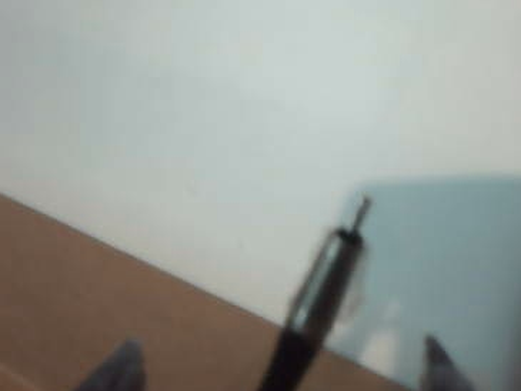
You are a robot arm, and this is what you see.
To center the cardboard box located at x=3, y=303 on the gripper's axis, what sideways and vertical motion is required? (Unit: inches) 2.9 in to the left, 1.6 in down.
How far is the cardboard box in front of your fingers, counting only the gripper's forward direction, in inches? 2.0 in.
